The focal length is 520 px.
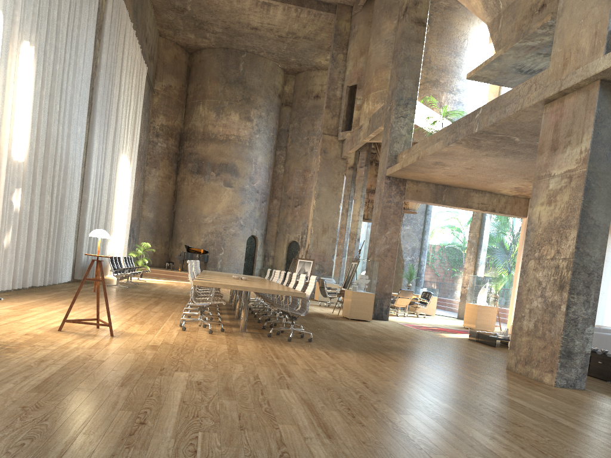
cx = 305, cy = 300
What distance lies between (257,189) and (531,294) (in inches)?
844

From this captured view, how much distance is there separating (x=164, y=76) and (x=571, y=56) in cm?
2298

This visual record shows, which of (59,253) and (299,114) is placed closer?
(59,253)

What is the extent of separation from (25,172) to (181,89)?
1926cm

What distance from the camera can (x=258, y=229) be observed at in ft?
90.9

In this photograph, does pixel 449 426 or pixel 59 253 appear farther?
pixel 59 253

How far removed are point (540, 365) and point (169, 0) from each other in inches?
857

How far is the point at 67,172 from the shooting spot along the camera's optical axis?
12096 mm

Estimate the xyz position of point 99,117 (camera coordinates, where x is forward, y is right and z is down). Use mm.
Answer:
(14778, -5810, -5134)

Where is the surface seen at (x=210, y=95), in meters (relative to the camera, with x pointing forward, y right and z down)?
(26.20, -4.76, -10.21)

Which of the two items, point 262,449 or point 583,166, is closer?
point 262,449

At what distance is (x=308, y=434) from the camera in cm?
349

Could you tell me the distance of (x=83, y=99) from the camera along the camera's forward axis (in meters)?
13.0

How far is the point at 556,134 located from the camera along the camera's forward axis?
7.18 metres

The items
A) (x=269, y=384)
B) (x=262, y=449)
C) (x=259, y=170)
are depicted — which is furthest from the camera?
(x=259, y=170)

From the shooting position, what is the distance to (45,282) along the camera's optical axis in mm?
11539

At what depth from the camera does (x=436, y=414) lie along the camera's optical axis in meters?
4.45

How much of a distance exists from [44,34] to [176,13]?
15.1 metres

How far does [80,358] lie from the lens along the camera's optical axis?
4.97 metres

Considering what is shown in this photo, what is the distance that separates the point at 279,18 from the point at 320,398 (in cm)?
2181

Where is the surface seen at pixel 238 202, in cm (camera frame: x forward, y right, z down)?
(2663, -341, -495)

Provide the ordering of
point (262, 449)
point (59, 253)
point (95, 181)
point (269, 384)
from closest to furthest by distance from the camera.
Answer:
point (262, 449) → point (269, 384) → point (59, 253) → point (95, 181)

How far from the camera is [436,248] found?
37067mm
